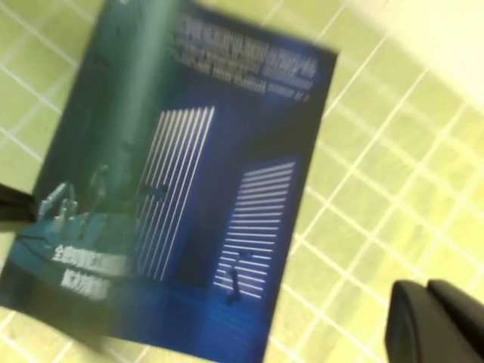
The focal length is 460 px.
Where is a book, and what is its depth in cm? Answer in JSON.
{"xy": [197, 197], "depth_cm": 37.9}
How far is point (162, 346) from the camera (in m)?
0.356
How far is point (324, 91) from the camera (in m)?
0.423
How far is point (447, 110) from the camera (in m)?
0.441
